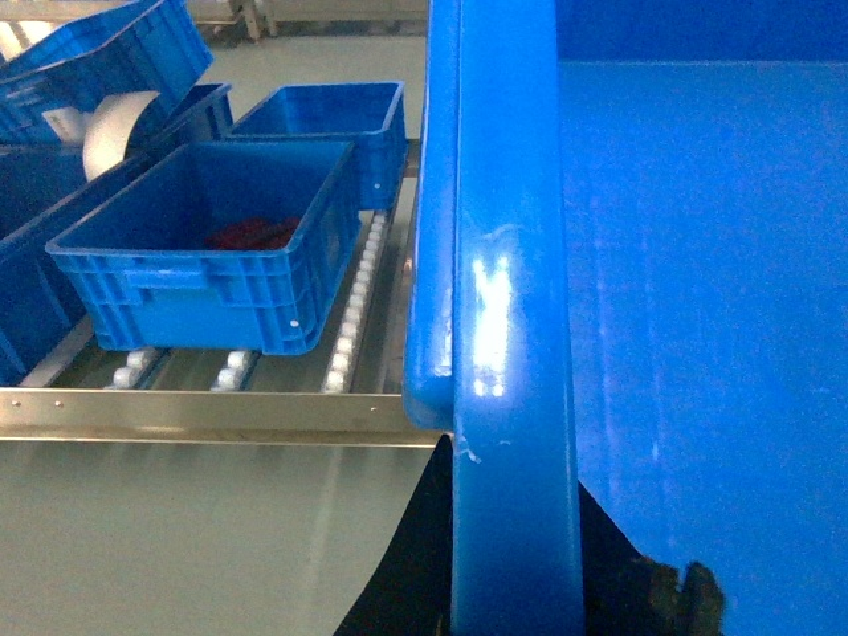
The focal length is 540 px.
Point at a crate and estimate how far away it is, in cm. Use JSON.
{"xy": [154, 290], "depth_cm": 69.4}
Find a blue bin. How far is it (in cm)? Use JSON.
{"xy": [142, 45], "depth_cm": 104.6}
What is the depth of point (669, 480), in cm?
22.0
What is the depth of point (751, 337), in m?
0.239
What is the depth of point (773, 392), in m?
0.231
